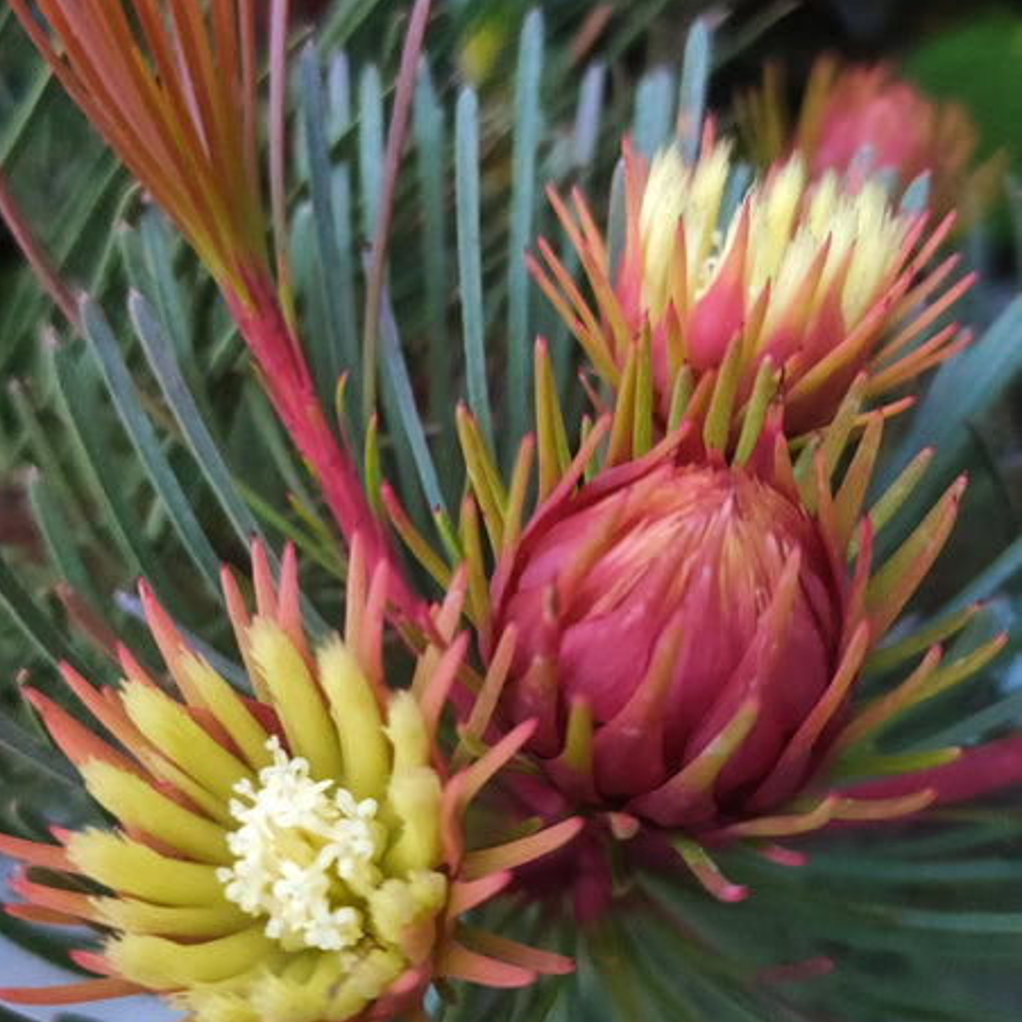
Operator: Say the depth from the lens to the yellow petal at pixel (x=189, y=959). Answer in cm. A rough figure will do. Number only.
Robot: 9
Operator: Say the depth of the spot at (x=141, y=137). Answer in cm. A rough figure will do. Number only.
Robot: 10
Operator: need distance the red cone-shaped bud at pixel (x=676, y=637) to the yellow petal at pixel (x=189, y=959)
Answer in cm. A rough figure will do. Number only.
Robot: 3
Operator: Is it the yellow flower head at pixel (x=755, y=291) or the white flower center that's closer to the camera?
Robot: white flower center
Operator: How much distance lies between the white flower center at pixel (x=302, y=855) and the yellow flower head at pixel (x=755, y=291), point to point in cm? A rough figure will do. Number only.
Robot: 5
